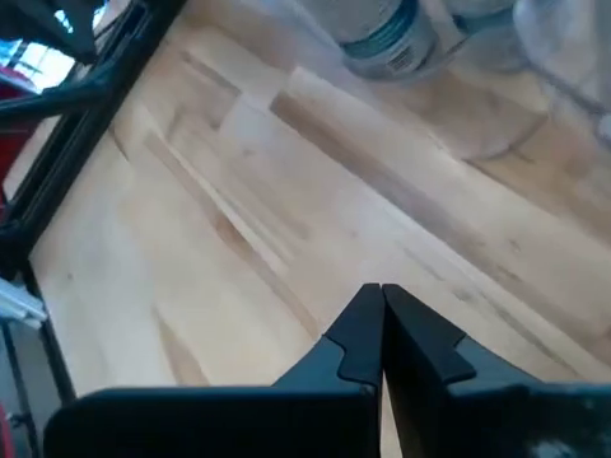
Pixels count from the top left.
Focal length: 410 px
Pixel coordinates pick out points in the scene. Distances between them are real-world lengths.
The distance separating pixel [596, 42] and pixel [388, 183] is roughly 13.5 cm.
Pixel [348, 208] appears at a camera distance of 27.3 cm.
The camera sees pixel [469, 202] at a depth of 22.5 cm.
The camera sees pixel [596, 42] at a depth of 20.4 cm.
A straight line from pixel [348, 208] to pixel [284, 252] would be 5.7 cm long.
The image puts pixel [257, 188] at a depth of 32.9 cm.
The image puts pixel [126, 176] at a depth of 45.1 cm.
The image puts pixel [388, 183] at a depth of 25.9 cm.
